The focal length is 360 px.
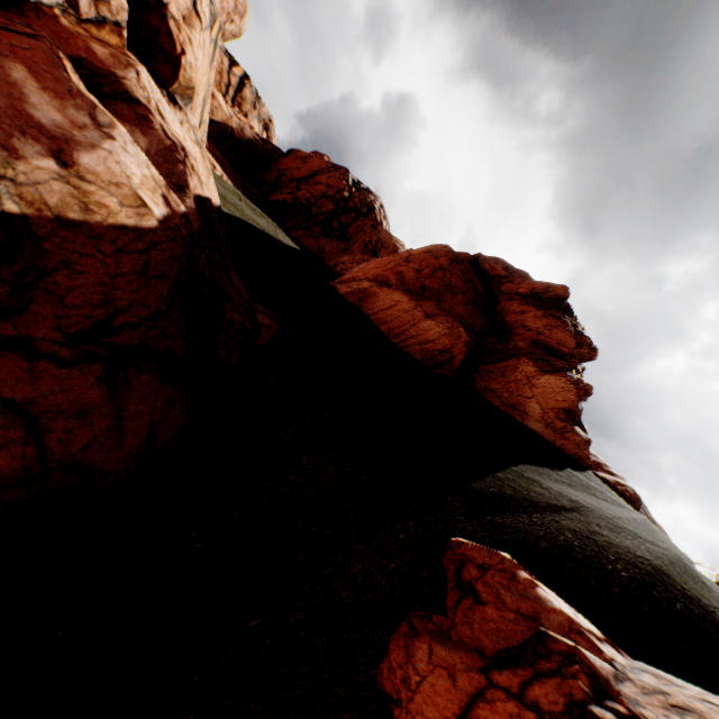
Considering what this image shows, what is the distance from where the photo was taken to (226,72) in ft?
164

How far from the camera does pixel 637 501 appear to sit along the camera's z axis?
12570 mm

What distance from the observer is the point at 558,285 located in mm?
16781

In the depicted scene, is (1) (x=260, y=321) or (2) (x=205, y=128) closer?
(1) (x=260, y=321)

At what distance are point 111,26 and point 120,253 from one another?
7.55 metres

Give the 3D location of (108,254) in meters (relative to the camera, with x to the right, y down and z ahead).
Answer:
(-3.98, -1.66, 5.69)

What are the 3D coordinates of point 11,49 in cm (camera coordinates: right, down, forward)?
(-569, -507, 589)

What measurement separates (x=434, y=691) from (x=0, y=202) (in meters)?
7.79

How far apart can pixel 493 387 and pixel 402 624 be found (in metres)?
11.3

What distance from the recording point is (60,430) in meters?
4.72

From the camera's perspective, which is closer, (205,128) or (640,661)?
(640,661)

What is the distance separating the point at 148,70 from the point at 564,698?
17.4 metres

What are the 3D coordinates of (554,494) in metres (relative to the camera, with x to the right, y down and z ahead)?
(4.42, 3.07, 8.15)

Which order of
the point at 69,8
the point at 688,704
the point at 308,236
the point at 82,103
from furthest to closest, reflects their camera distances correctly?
the point at 308,236
the point at 69,8
the point at 82,103
the point at 688,704

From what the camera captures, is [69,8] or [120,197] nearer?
[120,197]

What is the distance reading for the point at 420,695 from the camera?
3.89m

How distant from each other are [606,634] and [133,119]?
493 inches

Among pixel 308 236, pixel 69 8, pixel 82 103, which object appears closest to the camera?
pixel 82 103

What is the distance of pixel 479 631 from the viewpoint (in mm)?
4547

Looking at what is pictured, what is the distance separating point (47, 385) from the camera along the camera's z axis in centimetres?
479

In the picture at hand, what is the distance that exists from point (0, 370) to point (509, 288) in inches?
699

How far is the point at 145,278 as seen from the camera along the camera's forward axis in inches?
245

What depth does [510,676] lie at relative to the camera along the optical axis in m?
3.87
